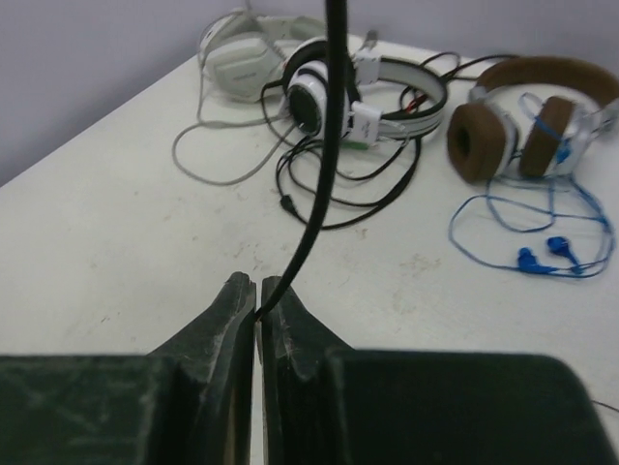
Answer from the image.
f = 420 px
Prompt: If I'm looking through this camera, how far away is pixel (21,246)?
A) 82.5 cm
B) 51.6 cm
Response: B

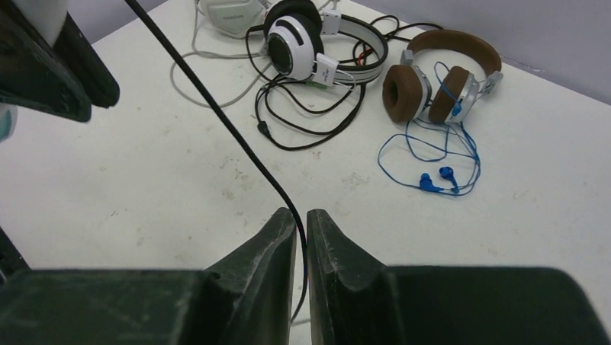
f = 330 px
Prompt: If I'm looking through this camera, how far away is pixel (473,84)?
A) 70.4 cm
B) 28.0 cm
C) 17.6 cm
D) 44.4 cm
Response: D

